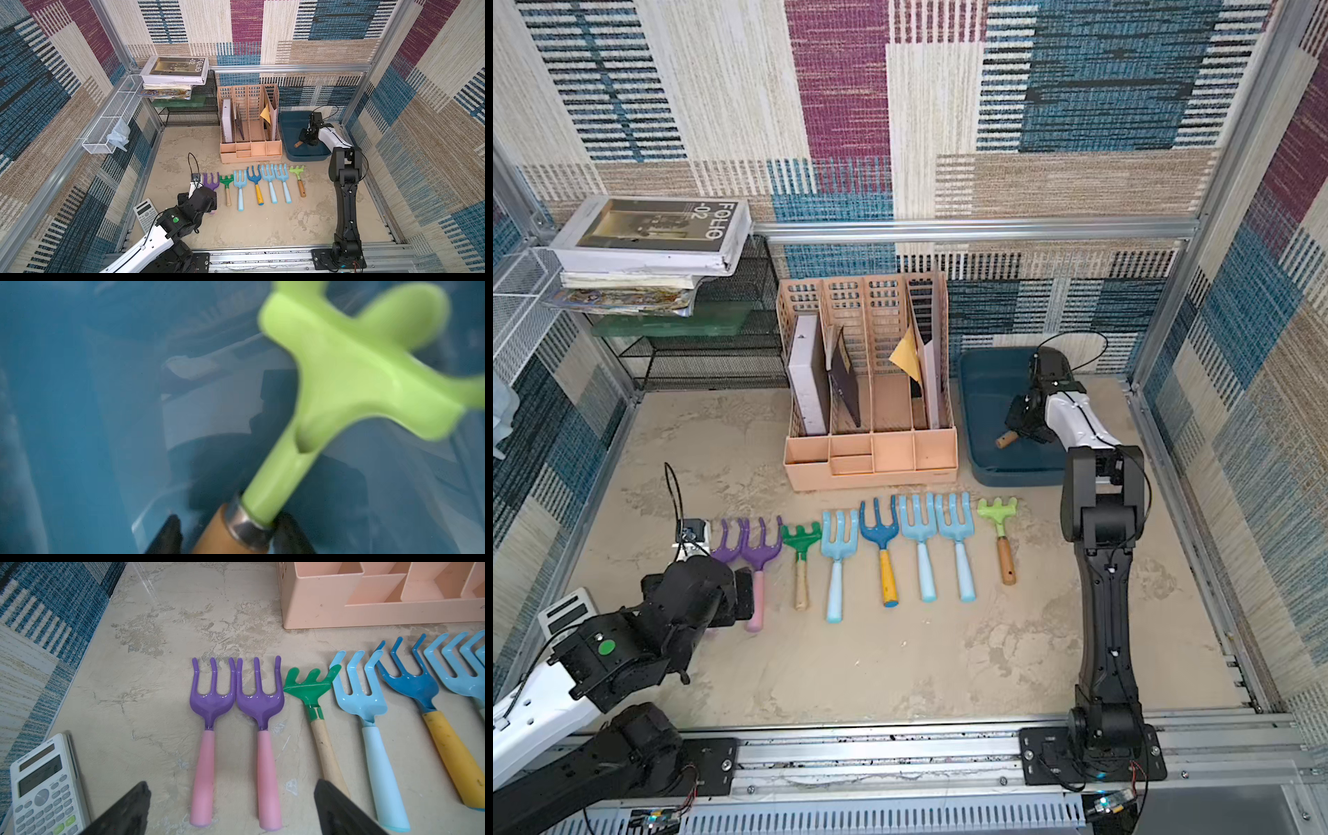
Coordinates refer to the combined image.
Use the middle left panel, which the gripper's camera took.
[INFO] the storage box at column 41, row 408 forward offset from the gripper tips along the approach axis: 3 cm.
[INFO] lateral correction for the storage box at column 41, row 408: Left.
